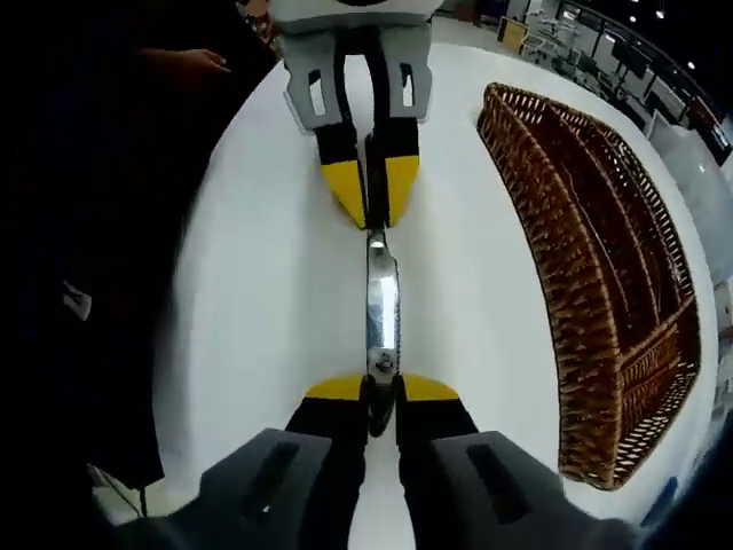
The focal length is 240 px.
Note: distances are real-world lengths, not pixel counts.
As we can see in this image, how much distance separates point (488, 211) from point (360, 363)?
137mm

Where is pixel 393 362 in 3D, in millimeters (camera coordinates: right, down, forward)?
(7, 50, 120)

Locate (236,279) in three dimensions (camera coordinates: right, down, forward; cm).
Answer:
(-9.6, 0.9, 14.2)

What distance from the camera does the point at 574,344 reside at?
104mm

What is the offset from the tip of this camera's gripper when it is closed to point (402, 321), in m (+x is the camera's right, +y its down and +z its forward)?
(0.002, -0.024, 0.005)

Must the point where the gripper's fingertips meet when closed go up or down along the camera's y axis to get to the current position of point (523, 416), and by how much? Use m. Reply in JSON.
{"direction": "down", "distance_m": 0.037}

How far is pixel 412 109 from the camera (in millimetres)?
112

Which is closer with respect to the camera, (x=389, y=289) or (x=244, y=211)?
(x=389, y=289)

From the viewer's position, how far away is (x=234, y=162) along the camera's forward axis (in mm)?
190

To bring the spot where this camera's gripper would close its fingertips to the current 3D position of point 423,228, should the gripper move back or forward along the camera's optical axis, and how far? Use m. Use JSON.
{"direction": "forward", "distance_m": 0.029}

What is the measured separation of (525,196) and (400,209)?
98 mm

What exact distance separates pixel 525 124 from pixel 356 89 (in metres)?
0.205

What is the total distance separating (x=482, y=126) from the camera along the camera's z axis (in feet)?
0.633

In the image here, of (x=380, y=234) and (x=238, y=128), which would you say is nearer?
(x=380, y=234)

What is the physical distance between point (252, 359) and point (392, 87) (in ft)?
0.570

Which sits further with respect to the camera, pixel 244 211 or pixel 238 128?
pixel 238 128

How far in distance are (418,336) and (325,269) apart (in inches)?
2.66

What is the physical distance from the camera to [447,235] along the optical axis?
0.509 feet

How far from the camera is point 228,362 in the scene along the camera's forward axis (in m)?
0.120

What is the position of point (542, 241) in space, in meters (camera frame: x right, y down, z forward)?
(0.112, -0.017, 0.138)

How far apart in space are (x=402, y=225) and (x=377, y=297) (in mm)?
55

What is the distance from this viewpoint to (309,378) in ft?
0.392

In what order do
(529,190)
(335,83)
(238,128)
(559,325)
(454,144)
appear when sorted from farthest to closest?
(238,128)
(454,144)
(529,190)
(559,325)
(335,83)

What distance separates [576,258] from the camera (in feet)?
0.347

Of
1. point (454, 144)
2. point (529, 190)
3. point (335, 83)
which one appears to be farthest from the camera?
point (454, 144)

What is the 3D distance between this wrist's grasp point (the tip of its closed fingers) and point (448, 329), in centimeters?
3.4

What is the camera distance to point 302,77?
9.5 centimetres
